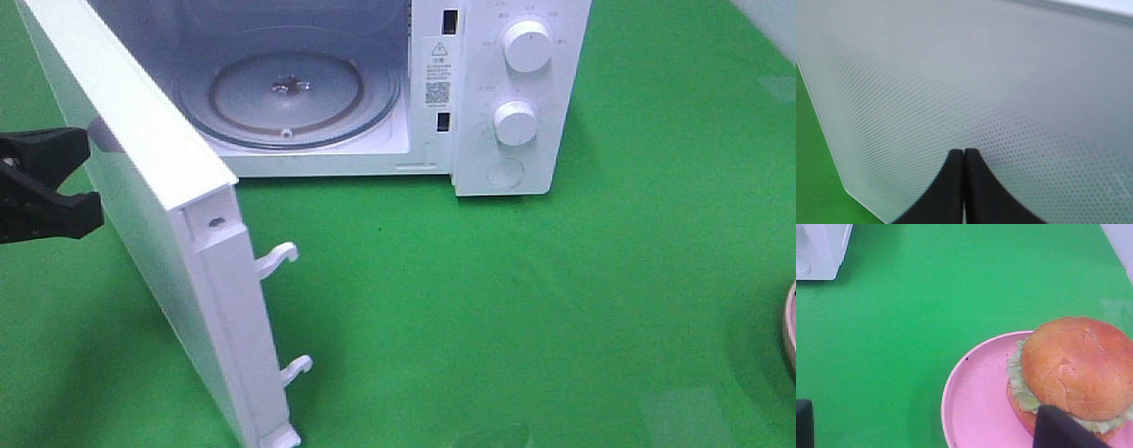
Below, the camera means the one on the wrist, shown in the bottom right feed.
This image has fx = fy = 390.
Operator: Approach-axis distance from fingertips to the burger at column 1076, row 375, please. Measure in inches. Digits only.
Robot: 7.1
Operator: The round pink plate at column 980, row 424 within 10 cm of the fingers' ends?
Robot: No.
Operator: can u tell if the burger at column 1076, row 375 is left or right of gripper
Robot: right
